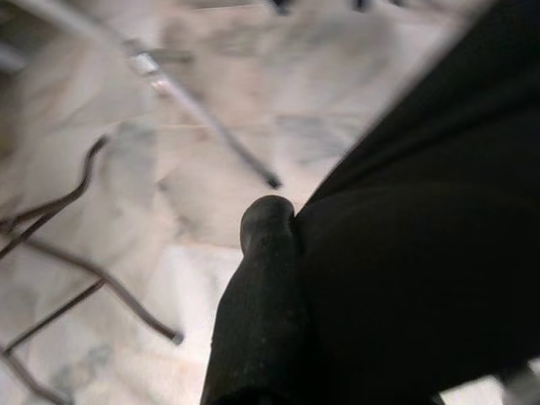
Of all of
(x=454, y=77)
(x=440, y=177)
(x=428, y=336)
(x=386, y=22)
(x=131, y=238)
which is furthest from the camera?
(x=131, y=238)

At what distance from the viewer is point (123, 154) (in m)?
0.95

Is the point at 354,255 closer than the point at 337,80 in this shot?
Yes

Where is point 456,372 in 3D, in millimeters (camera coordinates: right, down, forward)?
(39, 36, 71)

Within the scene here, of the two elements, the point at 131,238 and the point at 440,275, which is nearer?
the point at 440,275

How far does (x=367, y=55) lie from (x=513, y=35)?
0.74 m

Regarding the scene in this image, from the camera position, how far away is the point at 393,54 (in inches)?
30.27

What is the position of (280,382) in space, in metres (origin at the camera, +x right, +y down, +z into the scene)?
(0.002, 0.038, 0.072)

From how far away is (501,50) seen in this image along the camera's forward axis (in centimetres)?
11.5

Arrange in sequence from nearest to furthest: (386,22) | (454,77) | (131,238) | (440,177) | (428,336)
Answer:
(428,336) → (440,177) → (454,77) → (386,22) → (131,238)

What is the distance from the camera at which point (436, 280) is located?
8.2 centimetres

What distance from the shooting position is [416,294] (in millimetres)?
82

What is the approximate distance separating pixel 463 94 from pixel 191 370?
0.84 metres

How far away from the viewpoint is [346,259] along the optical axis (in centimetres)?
9.7

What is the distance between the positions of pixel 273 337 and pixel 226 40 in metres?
0.94

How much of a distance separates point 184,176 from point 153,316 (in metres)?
0.36

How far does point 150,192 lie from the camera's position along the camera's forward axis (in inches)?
35.44

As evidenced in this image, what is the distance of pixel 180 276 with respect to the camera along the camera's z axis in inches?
33.00

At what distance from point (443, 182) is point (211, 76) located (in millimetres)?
876

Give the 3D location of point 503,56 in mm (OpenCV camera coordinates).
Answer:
(78, -50, 113)

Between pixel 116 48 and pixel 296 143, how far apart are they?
423 mm

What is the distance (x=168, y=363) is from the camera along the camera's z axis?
0.82m
